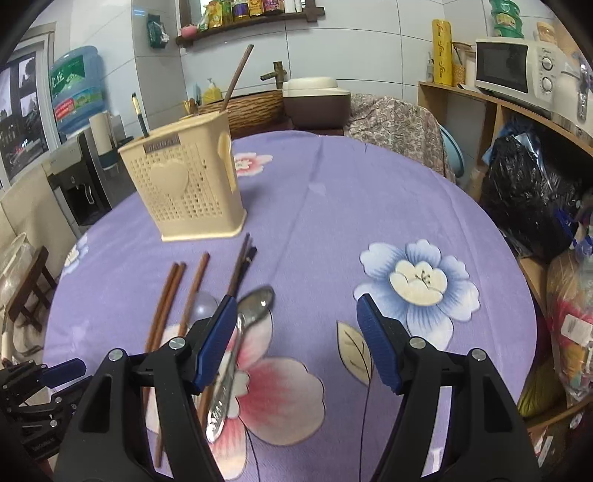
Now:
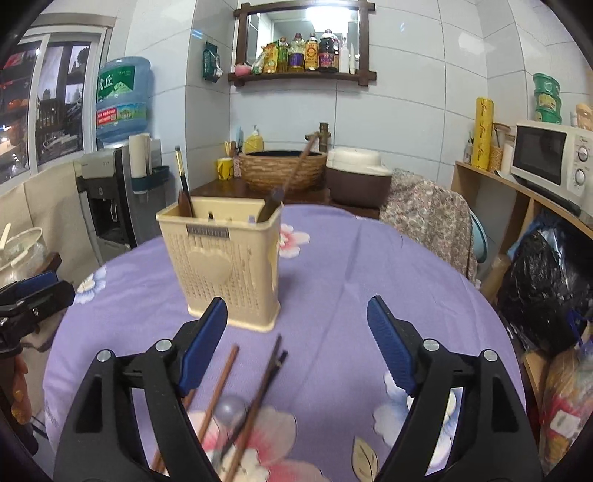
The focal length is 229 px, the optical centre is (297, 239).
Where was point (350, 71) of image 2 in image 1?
[297, 10]
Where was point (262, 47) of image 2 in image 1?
[205, 6]
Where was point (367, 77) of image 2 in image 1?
[314, 13]
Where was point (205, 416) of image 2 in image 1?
[180, 327]
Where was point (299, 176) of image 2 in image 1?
[258, 112]
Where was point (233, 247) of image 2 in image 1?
[184, 148]
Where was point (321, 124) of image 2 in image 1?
[275, 63]
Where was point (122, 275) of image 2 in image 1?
[102, 234]
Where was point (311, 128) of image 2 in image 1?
[265, 70]
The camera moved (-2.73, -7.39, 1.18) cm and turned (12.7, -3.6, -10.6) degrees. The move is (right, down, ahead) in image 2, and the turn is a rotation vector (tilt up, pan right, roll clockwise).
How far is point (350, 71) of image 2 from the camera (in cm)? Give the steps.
In image 1: (297, 10)
Lens distortion: too large to triangulate
Estimated depth ≈ 85.1 cm
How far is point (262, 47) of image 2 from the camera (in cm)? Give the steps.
In image 1: (205, 6)
Lens distortion: too large to triangulate
Estimated depth ≈ 88.0 cm
